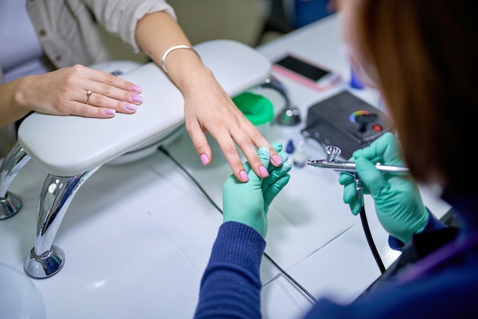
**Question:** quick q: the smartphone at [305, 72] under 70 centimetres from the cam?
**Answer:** No.

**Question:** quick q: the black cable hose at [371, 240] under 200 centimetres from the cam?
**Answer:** Yes.

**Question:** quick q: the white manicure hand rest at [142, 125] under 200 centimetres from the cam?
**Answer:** Yes.

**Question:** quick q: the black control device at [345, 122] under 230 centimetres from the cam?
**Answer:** Yes.

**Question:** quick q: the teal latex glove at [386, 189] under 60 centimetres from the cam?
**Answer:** No.

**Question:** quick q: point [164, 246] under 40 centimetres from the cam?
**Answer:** No.

